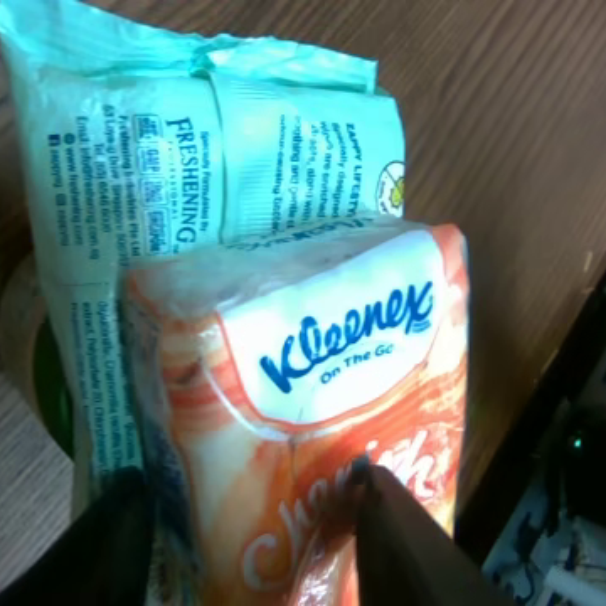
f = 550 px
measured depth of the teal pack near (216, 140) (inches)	3
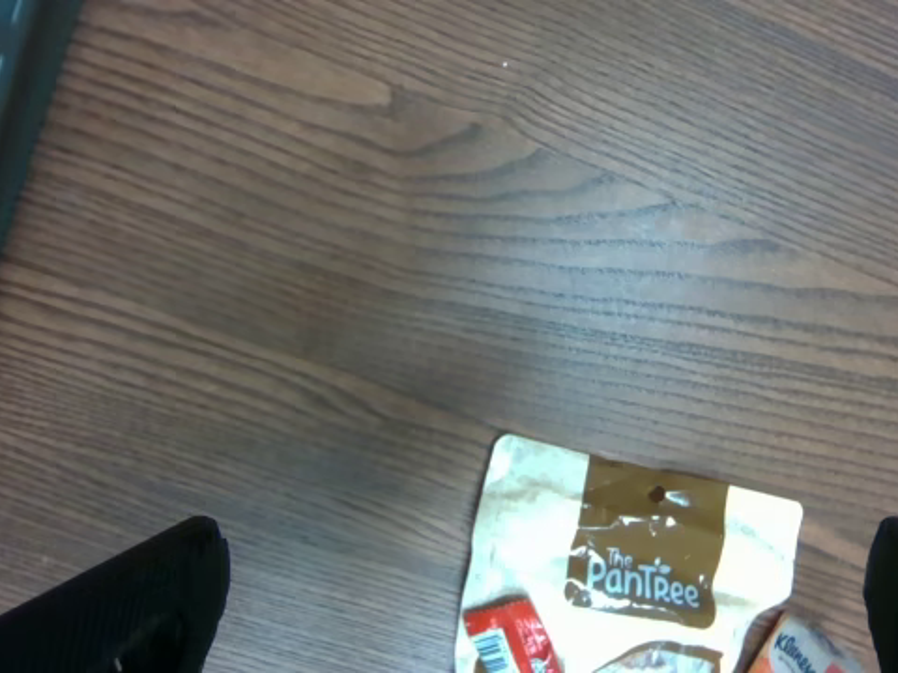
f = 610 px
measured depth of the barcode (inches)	10
